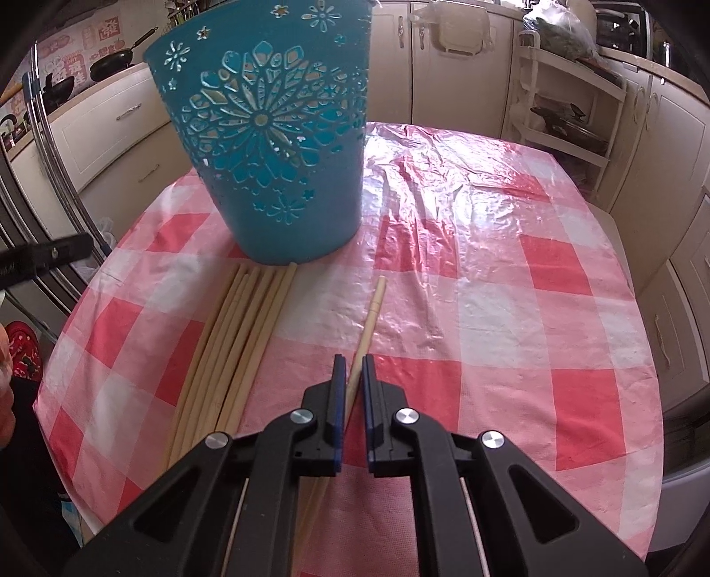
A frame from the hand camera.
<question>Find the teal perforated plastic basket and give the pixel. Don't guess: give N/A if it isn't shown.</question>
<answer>(279, 147)</answer>
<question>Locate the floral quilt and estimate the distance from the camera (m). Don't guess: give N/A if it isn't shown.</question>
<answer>N/A</answer>
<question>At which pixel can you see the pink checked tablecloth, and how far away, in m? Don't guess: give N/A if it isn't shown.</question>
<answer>(488, 310), 0.14 meters</answer>
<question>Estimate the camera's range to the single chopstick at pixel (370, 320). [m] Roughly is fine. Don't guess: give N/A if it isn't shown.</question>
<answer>0.15 meters</answer>
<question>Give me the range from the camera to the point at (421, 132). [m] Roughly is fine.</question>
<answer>0.31 meters</answer>
